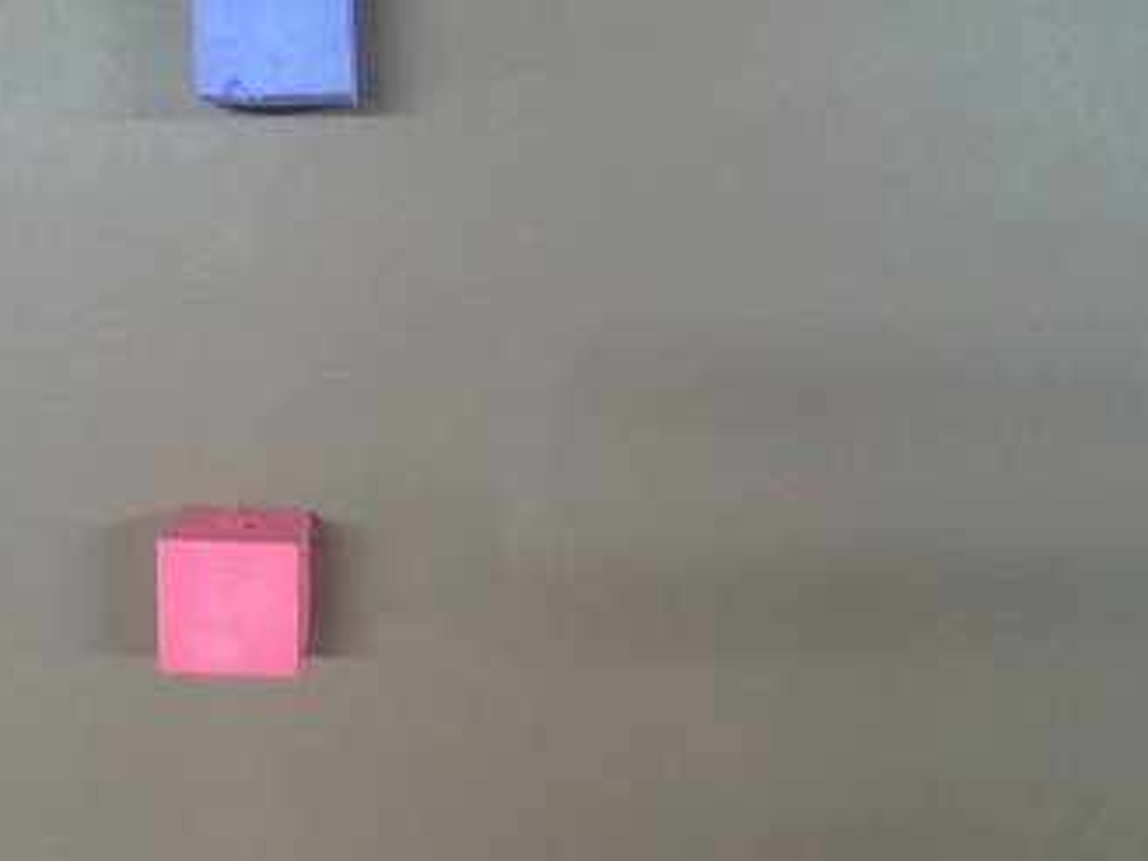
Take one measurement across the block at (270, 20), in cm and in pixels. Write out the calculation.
Physical size ≈ 6.2 cm
Opposite edges: (195, 23), (356, 17)
Apparent size = √((356 − 195)² + (23 − 17)²) = 161 px
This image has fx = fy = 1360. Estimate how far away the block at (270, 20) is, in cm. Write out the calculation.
Distance = focal length × physical size / apparent size = 1360 × 6.2 / 161 = 52.4 cm
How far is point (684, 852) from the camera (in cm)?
65.7
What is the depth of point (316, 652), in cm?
63.8
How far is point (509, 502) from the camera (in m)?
0.62
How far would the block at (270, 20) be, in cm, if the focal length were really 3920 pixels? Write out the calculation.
Distance = focal length × physical size / apparent size = 3920 × 6.2 / 161 = 151.0 cm
